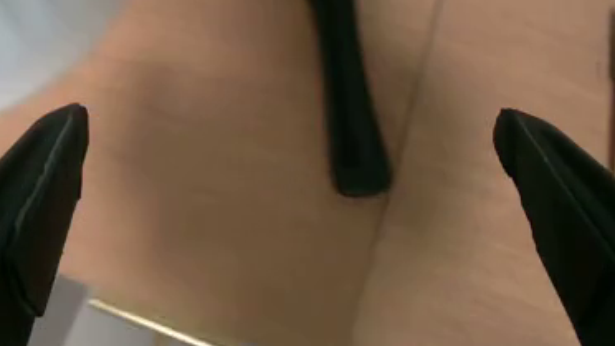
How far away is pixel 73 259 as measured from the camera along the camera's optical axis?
0.196 metres

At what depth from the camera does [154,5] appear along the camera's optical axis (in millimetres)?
224

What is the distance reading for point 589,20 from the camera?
9.94 inches

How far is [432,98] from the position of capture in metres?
0.230

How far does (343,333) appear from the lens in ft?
0.650

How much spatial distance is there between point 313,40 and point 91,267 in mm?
127

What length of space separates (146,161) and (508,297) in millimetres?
144

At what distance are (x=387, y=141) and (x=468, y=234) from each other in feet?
0.153

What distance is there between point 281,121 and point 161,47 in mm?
60

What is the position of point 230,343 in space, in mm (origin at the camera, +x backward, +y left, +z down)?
(-195, 28, 60)

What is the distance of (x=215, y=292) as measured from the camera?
197 mm

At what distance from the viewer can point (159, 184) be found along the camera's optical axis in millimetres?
204

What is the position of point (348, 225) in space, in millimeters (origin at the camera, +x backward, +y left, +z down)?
(-208, -15, 20)

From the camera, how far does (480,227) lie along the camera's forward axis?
0.215 meters

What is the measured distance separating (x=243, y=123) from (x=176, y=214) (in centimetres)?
4.5

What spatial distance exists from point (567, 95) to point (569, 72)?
12mm

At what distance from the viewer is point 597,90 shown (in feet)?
0.787

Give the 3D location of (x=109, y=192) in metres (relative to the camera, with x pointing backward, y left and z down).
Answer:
(-0.201, 0.076, 0.008)
